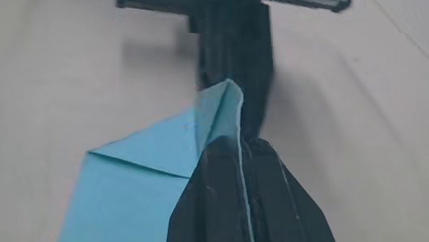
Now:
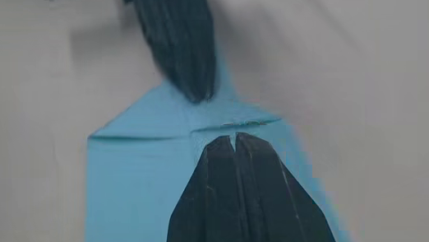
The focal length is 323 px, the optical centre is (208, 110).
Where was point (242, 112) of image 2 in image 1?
hidden
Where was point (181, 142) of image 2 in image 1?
hidden
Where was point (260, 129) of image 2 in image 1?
hidden
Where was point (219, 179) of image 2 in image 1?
on the gripper
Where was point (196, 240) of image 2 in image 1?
on the gripper
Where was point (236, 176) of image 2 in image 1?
on the gripper
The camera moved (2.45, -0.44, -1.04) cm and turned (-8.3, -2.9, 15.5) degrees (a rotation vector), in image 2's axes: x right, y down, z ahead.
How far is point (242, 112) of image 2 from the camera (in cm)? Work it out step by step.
In image 1: hidden, so can't triangulate
Depth by eye ≈ 15.7 cm
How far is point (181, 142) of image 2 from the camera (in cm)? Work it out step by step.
In image 1: hidden, so can't triangulate
Depth by eye ≈ 14.6 cm
